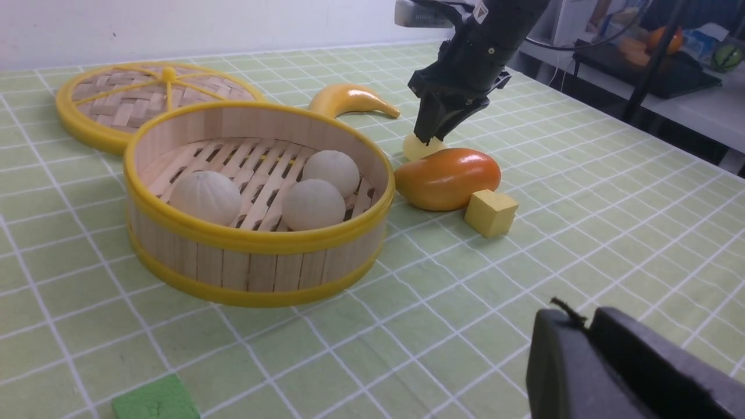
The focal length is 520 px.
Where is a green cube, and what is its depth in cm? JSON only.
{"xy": [159, 400], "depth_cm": 31.4}
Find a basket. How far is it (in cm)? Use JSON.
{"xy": [249, 263], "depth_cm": 36.9}
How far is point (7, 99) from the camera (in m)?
0.565
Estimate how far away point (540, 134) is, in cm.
78.6
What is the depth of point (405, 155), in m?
0.643
